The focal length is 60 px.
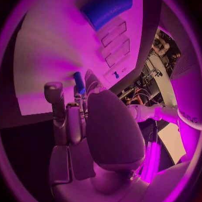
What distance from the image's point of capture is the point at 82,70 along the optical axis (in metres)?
0.133

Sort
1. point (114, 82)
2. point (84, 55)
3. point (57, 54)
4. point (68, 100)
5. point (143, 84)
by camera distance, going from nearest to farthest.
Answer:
point (57, 54)
point (84, 55)
point (68, 100)
point (114, 82)
point (143, 84)

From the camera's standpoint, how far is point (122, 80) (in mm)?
352

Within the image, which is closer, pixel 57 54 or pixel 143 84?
pixel 57 54

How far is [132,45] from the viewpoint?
132mm

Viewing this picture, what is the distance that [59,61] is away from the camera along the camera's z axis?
0.260 ft

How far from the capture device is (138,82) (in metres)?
0.595

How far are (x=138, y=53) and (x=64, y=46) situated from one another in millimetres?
263

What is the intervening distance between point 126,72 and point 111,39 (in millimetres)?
220

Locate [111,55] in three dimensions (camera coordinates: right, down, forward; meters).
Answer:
(0.023, -0.080, 0.114)

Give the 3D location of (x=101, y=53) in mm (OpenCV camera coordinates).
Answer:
(1, -87, 118)

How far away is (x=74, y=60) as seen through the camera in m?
0.099

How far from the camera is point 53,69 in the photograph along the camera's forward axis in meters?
0.083

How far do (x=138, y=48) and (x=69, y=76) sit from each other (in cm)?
23.2

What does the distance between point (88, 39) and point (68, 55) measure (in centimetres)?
4.2

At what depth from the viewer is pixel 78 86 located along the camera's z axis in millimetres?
110

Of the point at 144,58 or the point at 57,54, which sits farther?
the point at 144,58

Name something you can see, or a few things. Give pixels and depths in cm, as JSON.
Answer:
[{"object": "peg", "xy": [79, 80], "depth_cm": 11.2}]
